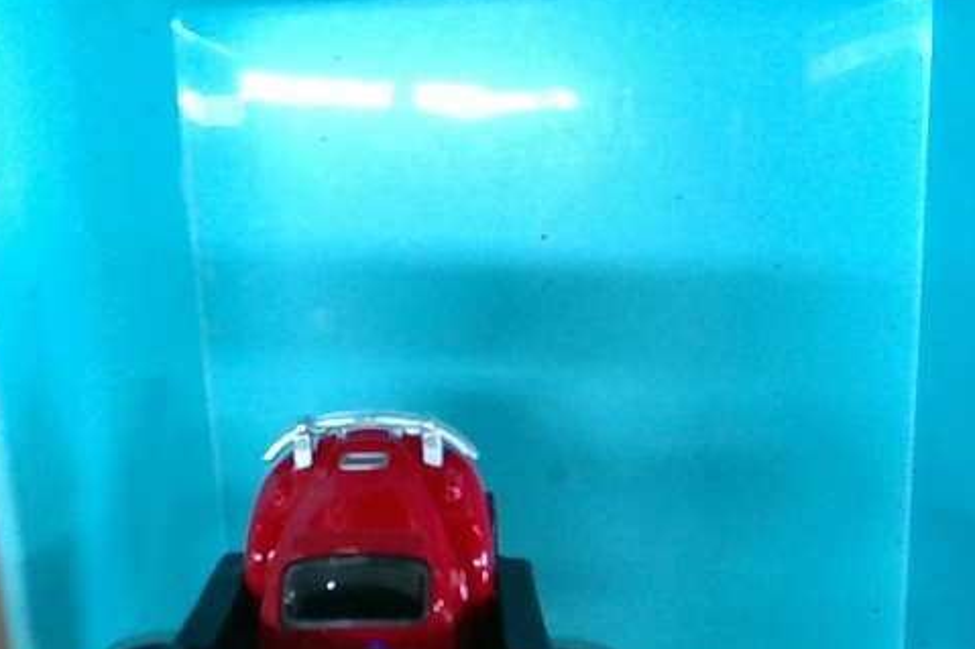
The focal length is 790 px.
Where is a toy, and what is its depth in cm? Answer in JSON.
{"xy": [369, 607], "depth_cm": 12.2}
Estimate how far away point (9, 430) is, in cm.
15.1
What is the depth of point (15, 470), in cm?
15.3
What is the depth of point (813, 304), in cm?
24.0
